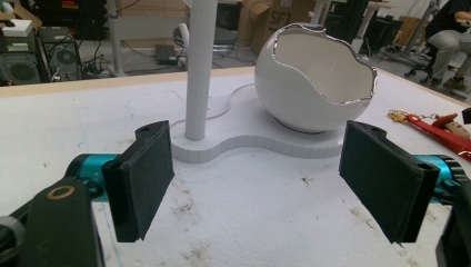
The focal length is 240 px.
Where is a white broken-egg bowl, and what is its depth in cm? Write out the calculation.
Pixel: (300, 95)
Endpoints: (263, 47), (359, 114)
Size in pixels = sqrt((359 - 263)^2 + (114 - 47)^2) = 117 px
Physical size ≈ 12.1 cm
Depth = focal length * physical size / size in pixels = 240 * 12.1 / 117 = 24.8 cm
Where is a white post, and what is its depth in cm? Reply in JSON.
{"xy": [199, 67], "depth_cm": 20.0}
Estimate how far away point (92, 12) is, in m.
2.051
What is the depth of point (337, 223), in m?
0.195
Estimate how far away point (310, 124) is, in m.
0.253
